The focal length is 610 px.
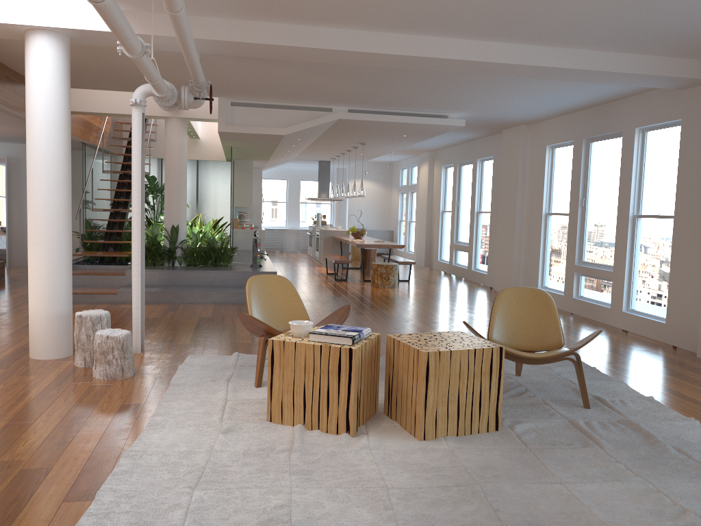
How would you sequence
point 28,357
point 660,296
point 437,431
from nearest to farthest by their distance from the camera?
point 437,431 → point 28,357 → point 660,296

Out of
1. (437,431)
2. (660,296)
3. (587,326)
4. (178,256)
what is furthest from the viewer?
(178,256)

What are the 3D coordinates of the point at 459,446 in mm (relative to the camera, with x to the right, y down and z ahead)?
(597, 1011, 3339)

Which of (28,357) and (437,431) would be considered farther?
(28,357)

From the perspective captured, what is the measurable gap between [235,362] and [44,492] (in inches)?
91.6

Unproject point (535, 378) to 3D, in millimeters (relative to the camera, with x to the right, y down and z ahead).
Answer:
(1478, 921, 4845)

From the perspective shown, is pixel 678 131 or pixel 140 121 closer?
pixel 140 121

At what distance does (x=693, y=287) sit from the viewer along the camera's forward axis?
19.8 feet

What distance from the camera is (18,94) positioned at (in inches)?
268

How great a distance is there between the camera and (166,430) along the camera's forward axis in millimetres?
3483

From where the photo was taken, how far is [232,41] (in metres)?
4.92

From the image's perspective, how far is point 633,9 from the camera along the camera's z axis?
14.4ft

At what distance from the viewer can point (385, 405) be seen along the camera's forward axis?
3.86 meters

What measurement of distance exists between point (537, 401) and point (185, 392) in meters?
2.43

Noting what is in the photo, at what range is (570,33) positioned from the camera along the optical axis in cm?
500

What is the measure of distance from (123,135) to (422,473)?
11.7m

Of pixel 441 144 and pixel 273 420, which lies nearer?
pixel 273 420

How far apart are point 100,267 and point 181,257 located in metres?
1.18

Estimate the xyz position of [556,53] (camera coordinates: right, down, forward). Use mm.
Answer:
(1844, -1869, 5425)

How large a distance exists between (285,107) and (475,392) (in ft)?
18.9

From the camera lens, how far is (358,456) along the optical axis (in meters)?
3.19

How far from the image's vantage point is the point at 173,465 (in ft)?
9.90

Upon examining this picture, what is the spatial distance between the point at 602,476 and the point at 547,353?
1136mm
